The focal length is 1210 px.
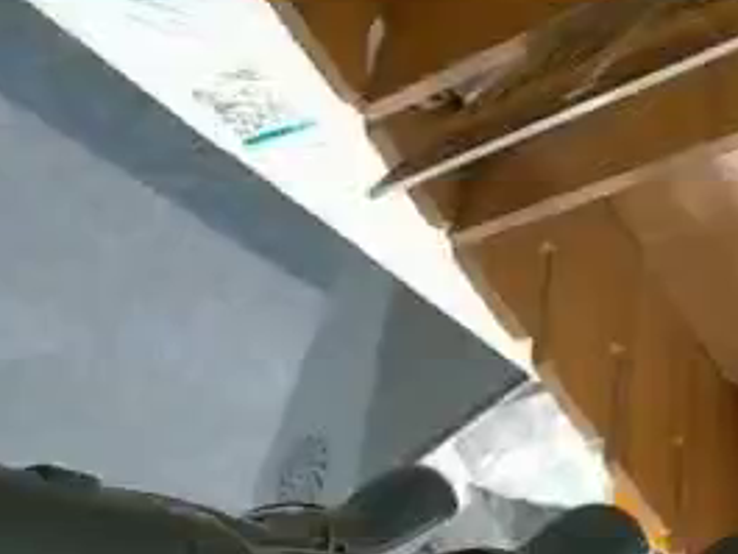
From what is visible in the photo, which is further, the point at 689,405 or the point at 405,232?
the point at 405,232

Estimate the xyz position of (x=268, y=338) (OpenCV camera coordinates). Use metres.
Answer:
(-0.161, 0.104, 2.091)

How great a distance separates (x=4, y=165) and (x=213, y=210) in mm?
286

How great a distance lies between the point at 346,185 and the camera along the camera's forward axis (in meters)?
0.347

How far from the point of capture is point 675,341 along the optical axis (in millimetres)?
243

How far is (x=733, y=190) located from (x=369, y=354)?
3.336 ft

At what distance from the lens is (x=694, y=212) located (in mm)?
230

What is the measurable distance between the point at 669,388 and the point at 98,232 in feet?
5.569

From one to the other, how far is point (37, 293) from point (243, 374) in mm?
381

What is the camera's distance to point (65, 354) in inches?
89.14

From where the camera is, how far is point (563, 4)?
0.166 m

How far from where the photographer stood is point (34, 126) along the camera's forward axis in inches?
65.30

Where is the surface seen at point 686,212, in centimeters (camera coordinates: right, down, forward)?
(6.3, -1.3, 23.1)

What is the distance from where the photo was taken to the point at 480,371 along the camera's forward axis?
1302mm

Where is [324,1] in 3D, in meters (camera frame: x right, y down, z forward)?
(-0.006, -0.042, 0.187)

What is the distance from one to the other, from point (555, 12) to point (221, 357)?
6.674 feet

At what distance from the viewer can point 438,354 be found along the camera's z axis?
1270 mm

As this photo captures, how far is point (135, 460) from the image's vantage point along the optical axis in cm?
266.4

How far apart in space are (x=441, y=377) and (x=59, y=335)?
1.106 m

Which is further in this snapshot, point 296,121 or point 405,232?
point 405,232
